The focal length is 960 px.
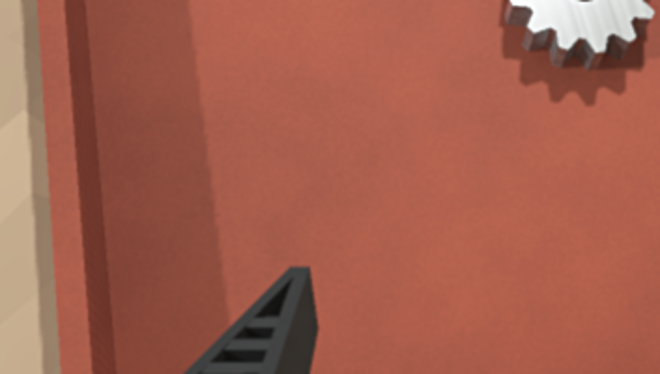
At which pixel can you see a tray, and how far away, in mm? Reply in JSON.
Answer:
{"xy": [412, 131], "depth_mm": 202}

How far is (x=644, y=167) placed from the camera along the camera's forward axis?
0.197 metres

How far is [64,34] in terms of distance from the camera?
0.192 m

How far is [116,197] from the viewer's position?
20.0 cm

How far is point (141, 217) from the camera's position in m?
0.198

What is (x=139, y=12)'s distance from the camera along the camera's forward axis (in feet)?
0.699
